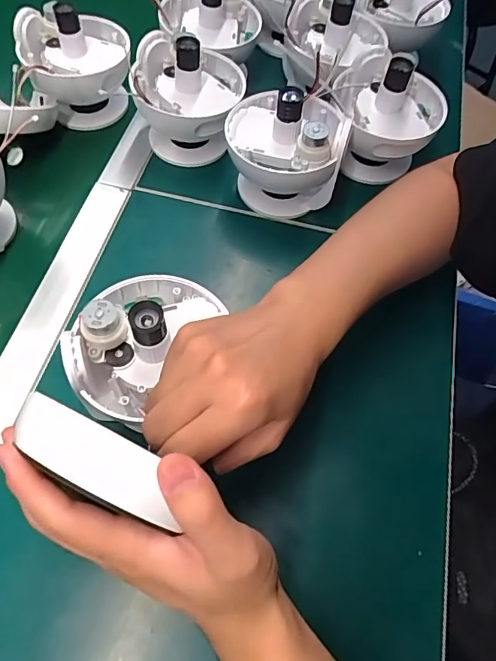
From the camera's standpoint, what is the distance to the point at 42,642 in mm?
333

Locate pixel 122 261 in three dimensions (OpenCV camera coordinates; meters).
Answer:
(-0.124, -0.069, 0.474)

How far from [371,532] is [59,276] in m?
0.373

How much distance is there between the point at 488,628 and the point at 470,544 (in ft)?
0.210

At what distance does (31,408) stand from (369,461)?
25.9 cm

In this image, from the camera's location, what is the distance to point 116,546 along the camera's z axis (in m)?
0.238

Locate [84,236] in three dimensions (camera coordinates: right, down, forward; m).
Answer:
(-0.172, -0.099, 0.504)

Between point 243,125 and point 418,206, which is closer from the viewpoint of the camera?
point 418,206

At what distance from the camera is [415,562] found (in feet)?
1.196

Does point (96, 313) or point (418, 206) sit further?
point (418, 206)

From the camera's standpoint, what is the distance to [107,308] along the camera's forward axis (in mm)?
338

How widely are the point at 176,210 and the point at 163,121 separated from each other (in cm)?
8.9

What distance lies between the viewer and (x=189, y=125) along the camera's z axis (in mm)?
470

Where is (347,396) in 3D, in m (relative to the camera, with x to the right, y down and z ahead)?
(0.081, 0.054, 0.396)

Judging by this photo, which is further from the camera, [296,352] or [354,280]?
[354,280]

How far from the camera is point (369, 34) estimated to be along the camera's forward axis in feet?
1.814

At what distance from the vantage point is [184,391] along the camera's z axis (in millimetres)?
268

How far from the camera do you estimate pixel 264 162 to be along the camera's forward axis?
45.4cm

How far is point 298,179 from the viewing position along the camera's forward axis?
44.2 cm

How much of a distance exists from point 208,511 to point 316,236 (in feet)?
1.107

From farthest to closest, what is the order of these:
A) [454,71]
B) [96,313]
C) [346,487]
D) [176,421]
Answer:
1. [454,71]
2. [346,487]
3. [96,313]
4. [176,421]

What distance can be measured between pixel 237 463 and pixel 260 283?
0.222 m

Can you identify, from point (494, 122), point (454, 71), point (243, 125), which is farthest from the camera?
point (494, 122)
